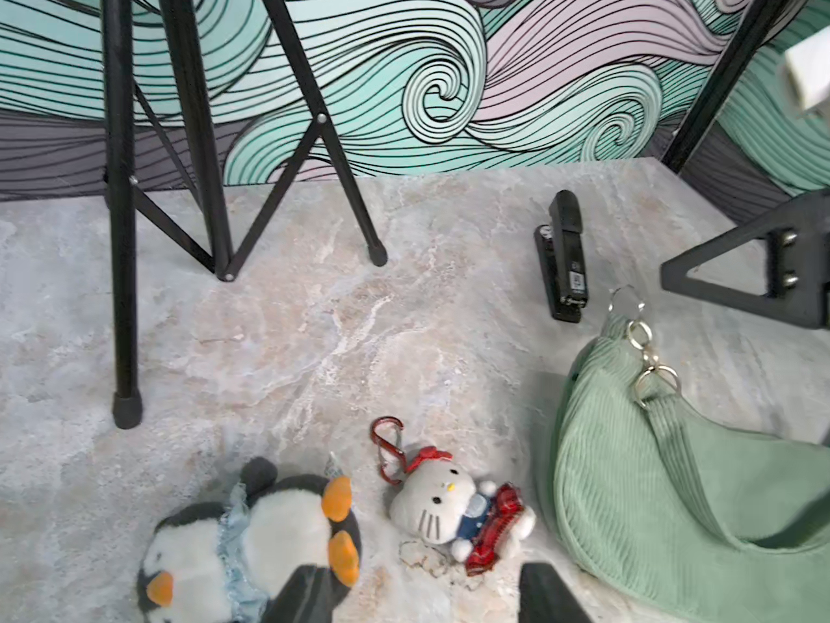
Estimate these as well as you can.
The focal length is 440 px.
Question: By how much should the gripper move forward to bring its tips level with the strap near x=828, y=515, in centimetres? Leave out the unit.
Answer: 17.5

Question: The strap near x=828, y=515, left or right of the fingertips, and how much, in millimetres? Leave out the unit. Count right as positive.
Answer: 306

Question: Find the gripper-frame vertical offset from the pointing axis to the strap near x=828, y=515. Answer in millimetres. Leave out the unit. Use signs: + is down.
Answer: 173

